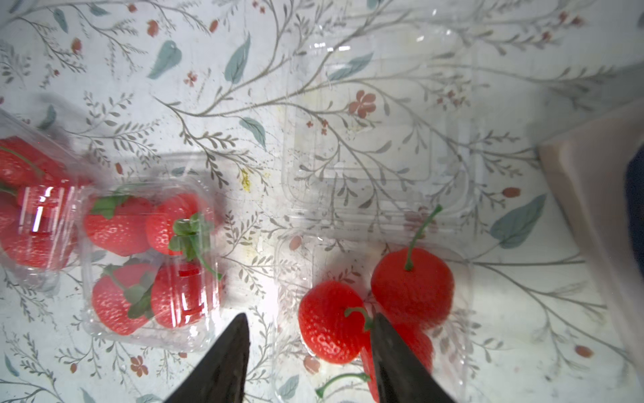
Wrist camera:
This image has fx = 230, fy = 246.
Prompt: Compute the depth of the surface at <265, 87> in camera coordinates. I need it in mm.
Response: 153

Prompt: How far from the camera would you say the surface at <389, 151> is (mm)?
Response: 138

Prompt: Estimate the camera's range to the surface at <64, 53>. I need it in mm.
Response: 191

Prompt: Estimate the camera's range to the surface at <227, 145>. I need it in mm.
Response: 162

Prompt: The surface at <449, 81> is how far from the surface at <265, 87> (mm)?
Response: 113

Prompt: what's the real distance the surface at <71, 240> to the surface at <64, 53>
I need it in mm.
Response: 149

Prompt: Camera distance of the surface at <71, 240> (mm)?
Response: 170

Prompt: Please tell me the depth of the surface at <196, 239> as seen from the camera. I need it in mm.
Response: 134

